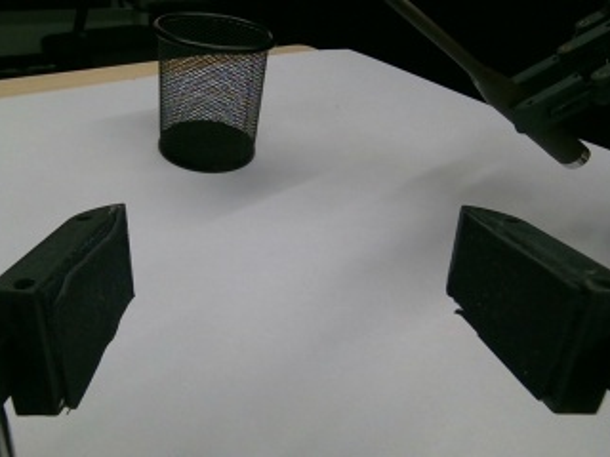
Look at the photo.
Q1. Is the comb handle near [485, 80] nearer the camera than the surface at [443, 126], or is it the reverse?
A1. the comb handle near [485, 80]

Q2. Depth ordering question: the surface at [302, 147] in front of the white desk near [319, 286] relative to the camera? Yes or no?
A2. no

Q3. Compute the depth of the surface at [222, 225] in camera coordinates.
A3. 27.9 cm

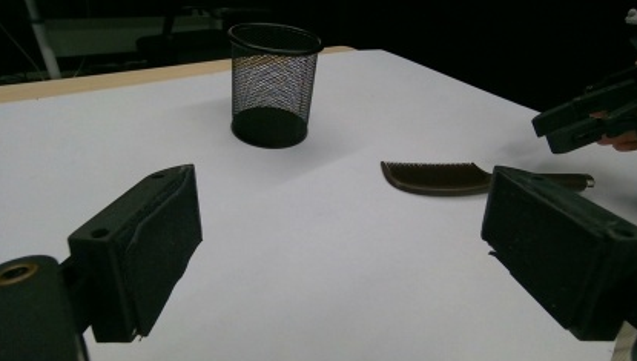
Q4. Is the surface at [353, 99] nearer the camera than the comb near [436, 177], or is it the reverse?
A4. the comb near [436, 177]

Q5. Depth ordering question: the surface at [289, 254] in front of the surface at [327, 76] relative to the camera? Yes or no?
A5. yes

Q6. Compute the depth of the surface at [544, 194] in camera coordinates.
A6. 8.1 cm

